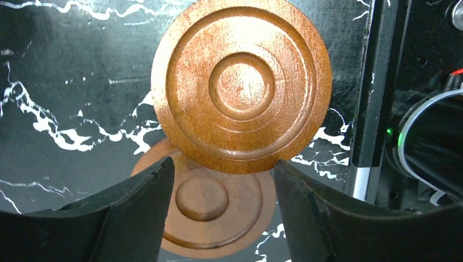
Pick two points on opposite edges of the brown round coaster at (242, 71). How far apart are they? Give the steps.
Physical span: about 10.7 cm
Opposite edges: (152, 86), (331, 86)
Apparent span = 331 - 152 = 179 px
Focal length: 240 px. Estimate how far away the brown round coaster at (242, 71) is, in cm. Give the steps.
Depth = focal length * physical span / apparent span = 240 * 10.7 / 179 = 14.3 cm
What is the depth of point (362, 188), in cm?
19.0
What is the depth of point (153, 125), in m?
0.168
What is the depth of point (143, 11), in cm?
14.4
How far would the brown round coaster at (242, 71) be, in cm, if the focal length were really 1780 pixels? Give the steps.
Depth = focal length * physical span / apparent span = 1780 * 10.7 / 179 = 106.4 cm
